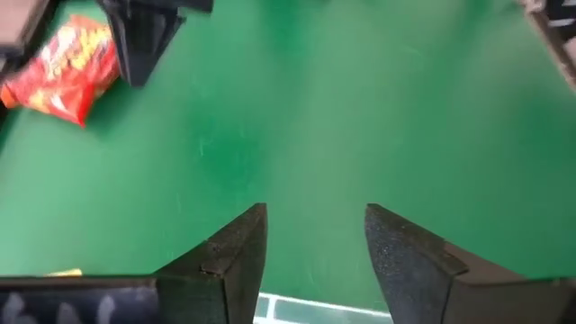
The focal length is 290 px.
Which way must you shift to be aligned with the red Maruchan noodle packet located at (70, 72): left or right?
Left
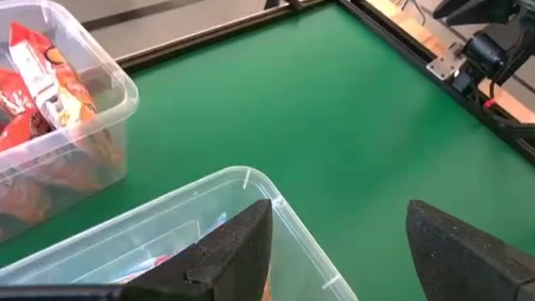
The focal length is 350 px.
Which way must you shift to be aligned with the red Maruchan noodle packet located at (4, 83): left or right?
Left
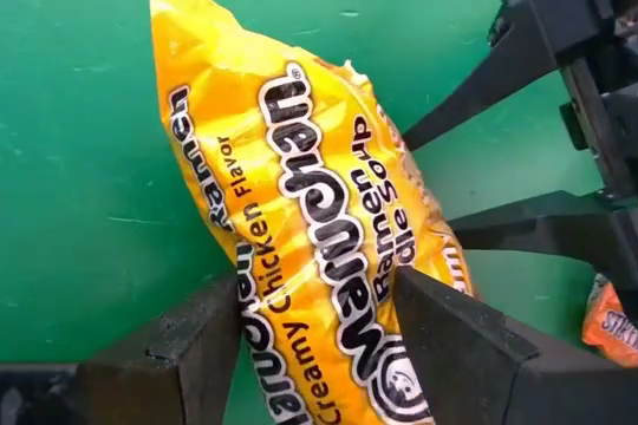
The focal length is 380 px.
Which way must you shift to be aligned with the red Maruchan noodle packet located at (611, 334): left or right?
Right
